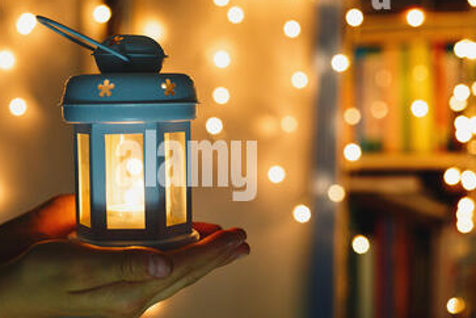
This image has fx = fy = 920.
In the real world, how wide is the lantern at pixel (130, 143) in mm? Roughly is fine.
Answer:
79 mm.
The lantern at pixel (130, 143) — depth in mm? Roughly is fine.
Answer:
653 mm.
